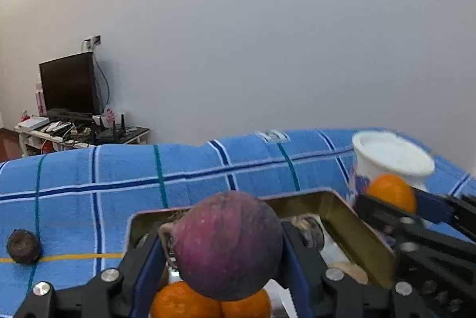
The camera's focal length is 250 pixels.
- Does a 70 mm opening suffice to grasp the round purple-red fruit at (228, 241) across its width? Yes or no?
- Yes
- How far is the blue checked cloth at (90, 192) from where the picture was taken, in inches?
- 10 in
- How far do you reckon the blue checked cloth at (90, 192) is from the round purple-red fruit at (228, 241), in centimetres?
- 21 cm
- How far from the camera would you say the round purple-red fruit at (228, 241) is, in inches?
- 4 in
